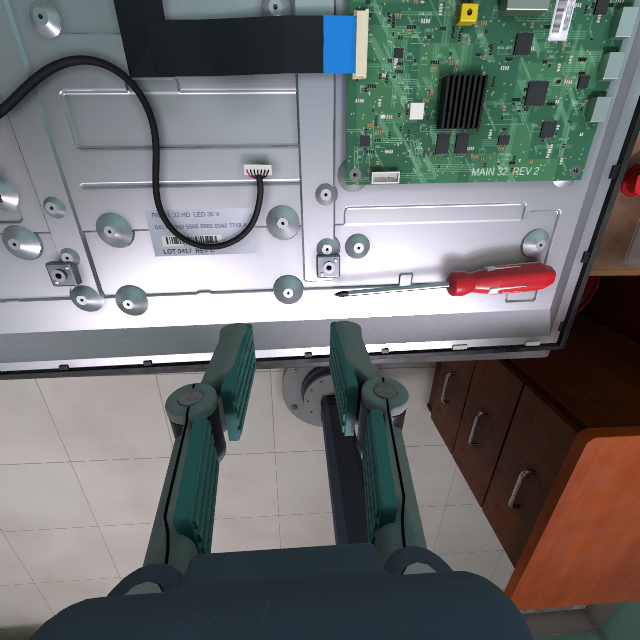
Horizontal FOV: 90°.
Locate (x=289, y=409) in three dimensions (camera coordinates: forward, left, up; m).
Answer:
(1.164, 0.111, -0.327)

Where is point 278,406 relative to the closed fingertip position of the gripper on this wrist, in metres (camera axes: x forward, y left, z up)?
(1.077, 0.146, -0.310)

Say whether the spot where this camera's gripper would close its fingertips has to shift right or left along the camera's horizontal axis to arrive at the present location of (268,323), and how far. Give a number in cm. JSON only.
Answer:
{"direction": "left", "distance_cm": 3.6}

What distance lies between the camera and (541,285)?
0.273m

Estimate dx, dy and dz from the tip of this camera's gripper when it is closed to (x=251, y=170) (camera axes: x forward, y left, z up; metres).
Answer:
(0.098, 0.038, 0.127)

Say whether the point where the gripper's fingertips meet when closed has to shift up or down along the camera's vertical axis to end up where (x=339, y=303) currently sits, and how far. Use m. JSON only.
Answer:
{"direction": "up", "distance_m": 0.034}

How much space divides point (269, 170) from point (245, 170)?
1.7 cm

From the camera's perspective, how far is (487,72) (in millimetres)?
219

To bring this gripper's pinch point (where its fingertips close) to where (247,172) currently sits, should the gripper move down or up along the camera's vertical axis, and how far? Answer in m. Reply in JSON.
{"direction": "up", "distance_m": 0.125}

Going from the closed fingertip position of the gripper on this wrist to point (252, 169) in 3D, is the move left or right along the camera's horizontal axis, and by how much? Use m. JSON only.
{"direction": "left", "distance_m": 0.037}

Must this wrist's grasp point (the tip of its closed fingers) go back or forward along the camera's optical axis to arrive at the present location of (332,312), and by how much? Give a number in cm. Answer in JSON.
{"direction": "forward", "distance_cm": 16.0}

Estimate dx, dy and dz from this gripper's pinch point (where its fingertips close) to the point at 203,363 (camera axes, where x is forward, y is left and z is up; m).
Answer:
(0.197, 0.109, -0.027)

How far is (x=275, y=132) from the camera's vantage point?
233 millimetres

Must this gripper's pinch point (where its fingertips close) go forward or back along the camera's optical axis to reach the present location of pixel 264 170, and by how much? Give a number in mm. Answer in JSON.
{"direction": "forward", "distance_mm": 97}

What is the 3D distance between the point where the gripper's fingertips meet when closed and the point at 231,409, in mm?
35

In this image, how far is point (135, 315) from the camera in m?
0.282

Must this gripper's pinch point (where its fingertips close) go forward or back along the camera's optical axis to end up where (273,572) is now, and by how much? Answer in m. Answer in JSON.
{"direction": "back", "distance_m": 0.083}

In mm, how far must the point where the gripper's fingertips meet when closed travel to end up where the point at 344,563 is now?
86
